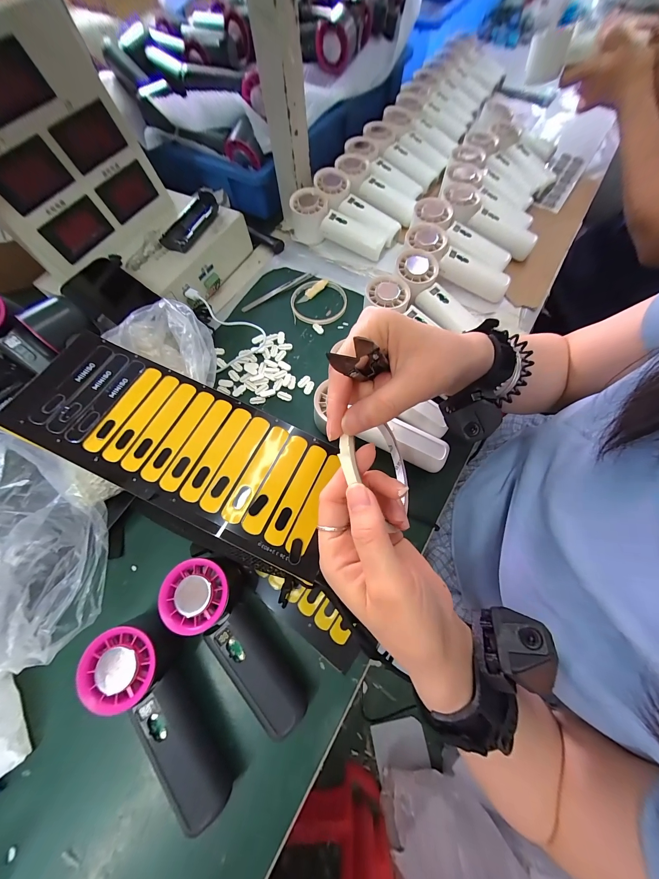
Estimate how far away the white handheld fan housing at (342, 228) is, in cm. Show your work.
Opposite edges: (289, 198), (378, 259)
True size: about 17.2 cm
Size in pixels = sqrt((378 - 289)^2 + (259 - 198)^2) = 108 px
Focal length: about 280 px
Depth = focal length * true size / size in pixels = 280 * 17.2 / 108 = 44.6 cm
